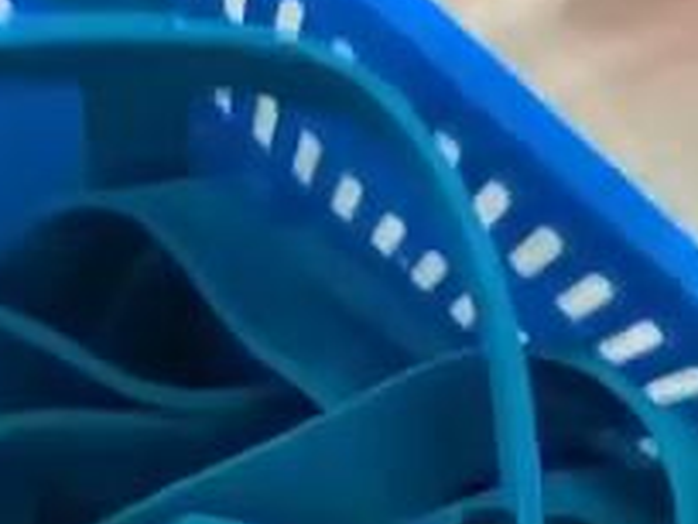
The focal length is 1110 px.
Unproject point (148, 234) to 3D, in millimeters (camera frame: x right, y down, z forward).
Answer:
(-22, -3, 128)

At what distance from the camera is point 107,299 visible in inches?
5.27

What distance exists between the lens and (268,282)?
127mm

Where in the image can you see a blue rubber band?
[135, 375]

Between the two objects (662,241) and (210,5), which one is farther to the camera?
(210,5)

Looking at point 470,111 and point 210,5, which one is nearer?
point 470,111

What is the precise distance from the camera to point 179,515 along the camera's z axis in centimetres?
10.6

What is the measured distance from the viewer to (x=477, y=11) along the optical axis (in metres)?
0.164

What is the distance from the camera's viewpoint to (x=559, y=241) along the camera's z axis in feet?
0.357

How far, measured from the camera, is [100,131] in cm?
13.0

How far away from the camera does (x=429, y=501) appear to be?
107mm

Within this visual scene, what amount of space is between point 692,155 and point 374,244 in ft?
0.180

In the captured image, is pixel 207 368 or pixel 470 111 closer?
pixel 470 111

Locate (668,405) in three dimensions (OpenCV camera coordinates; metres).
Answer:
(0.034, 0.015, 0.116)

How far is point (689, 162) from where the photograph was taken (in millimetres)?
163

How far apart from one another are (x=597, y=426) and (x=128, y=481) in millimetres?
52

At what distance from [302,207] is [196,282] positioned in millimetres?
23
